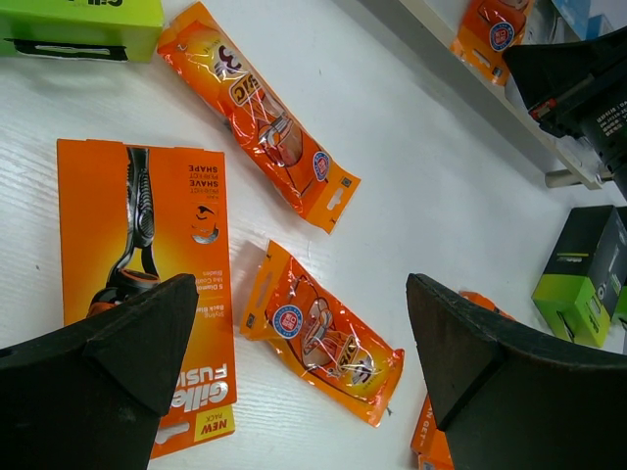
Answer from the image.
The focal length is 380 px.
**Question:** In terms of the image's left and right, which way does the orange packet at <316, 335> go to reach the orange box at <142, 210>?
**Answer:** left

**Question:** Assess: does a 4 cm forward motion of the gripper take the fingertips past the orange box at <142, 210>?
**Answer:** no

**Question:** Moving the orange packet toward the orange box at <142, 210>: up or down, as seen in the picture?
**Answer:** up

